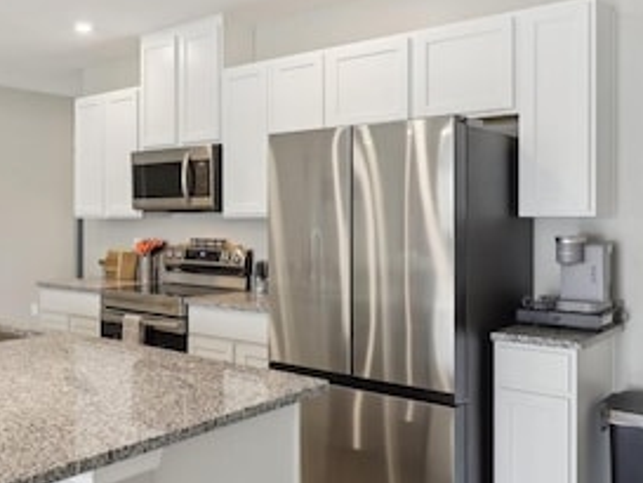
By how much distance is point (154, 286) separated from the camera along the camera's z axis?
4701 mm

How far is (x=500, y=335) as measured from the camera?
10.4 feet

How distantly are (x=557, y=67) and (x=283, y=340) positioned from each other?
1.70 meters

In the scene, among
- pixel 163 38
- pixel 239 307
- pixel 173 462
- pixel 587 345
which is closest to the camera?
pixel 173 462

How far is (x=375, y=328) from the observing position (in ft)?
10.4

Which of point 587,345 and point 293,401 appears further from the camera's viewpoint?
point 587,345

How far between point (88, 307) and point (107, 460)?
133 inches

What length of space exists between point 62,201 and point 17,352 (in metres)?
4.77

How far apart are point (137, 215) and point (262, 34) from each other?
1.54 metres

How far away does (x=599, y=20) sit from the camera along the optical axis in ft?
10.9

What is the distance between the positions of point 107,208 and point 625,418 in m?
3.54

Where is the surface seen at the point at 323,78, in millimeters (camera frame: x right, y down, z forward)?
(-6, -874, 3875)

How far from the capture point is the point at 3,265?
6.22 meters

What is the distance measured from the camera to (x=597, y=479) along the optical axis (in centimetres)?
331

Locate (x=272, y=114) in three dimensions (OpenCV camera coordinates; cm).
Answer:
(-30, -73, 410)

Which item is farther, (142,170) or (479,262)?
(142,170)

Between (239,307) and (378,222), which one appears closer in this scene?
(378,222)

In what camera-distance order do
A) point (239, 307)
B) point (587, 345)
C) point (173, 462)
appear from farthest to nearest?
point (239, 307) → point (587, 345) → point (173, 462)

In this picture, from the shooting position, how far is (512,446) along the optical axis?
317cm

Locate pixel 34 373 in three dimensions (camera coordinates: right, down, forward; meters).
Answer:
(-0.85, 0.39, 2.03)

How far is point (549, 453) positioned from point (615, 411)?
0.30 meters

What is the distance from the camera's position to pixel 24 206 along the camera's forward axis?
6.40m

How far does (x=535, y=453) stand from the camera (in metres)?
3.13
